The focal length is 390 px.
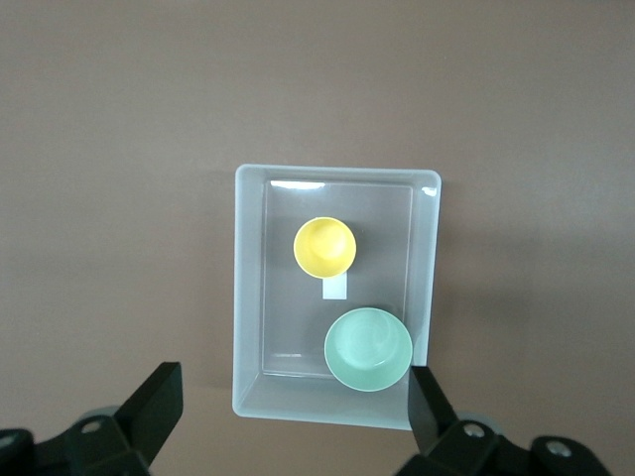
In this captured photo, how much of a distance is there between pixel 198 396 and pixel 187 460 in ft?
0.374

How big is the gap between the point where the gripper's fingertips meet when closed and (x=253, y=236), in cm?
38.2

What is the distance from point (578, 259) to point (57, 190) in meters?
0.777

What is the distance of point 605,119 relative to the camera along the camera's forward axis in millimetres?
516

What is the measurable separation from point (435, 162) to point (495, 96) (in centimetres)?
11.9

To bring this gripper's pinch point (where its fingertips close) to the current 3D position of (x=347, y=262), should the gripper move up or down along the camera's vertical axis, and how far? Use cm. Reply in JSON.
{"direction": "up", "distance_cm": 3.7}

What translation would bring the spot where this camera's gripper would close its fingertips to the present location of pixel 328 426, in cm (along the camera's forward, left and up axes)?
(43.0, -2.3, -22.4)

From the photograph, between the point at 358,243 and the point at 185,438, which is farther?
the point at 185,438

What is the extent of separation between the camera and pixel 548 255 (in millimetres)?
540

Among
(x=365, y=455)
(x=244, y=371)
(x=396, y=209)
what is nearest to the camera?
(x=244, y=371)

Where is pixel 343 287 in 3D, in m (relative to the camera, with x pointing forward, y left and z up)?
(0.569, -0.034, -0.066)

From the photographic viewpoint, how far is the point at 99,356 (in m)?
0.610

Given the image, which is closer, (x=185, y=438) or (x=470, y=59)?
(x=470, y=59)

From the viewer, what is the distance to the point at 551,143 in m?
0.524

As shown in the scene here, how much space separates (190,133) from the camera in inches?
22.07

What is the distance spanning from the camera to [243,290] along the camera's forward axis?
495 millimetres

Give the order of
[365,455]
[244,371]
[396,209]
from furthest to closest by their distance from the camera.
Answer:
[365,455] > [396,209] > [244,371]

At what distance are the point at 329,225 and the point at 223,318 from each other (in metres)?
0.223

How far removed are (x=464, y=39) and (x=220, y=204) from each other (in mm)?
412

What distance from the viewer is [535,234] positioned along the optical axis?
539 mm

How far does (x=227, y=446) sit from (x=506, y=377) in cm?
44.4

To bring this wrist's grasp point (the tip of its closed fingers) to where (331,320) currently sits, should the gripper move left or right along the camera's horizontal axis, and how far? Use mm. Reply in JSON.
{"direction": "right", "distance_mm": 27}

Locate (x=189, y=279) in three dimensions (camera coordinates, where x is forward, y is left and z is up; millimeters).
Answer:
(585, 200, -56)

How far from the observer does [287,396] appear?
20.74 inches

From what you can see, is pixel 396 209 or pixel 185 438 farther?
pixel 185 438

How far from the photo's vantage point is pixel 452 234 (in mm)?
548

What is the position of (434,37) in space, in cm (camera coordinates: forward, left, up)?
(52.2, -15.5, 28.1)
